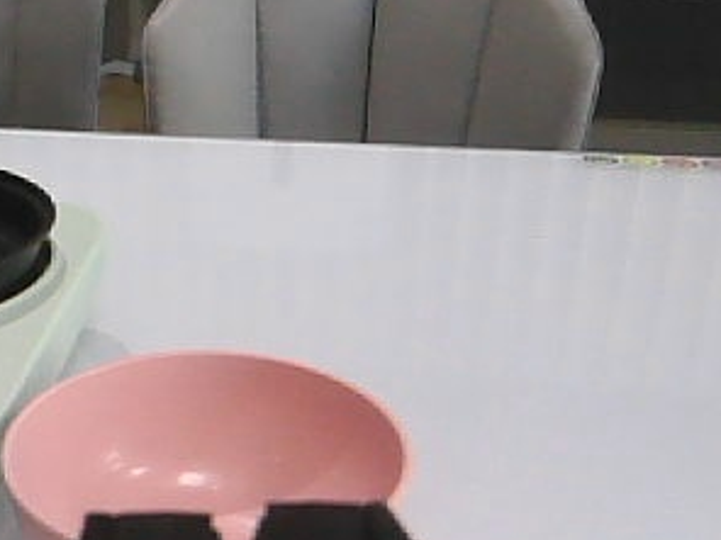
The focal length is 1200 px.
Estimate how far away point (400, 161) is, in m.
0.874
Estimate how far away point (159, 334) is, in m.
0.604
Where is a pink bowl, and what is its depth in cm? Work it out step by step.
Position in the image: (220, 434)
Opposite edges: (3, 456), (407, 473)
Size in pixels = √((407 - 3)² + (473 - 456)²) = 404 px
True size ≈ 13.4 cm
Distance from the camera = focal length × true size / size in pixels = 1200 × 13.4 / 404 = 39.8 cm
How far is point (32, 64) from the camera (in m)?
1.762
